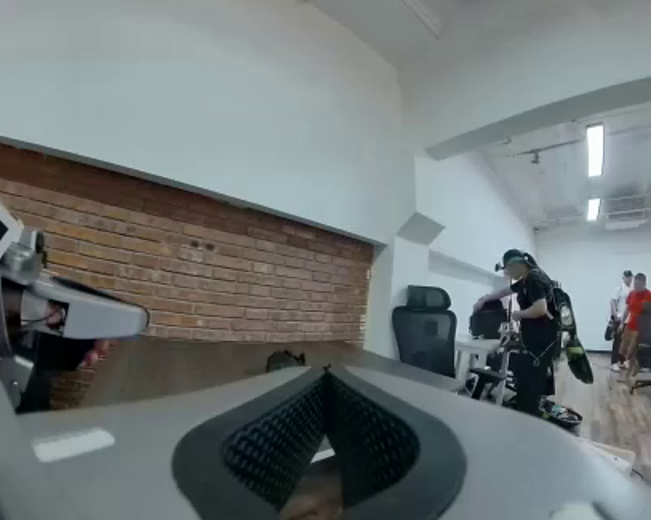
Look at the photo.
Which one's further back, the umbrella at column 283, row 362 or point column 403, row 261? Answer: point column 403, row 261
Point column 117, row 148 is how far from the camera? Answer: around 718 millimetres
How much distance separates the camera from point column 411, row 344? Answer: around 1390 millimetres
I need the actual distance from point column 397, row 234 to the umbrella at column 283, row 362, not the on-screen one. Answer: around 1119 millimetres
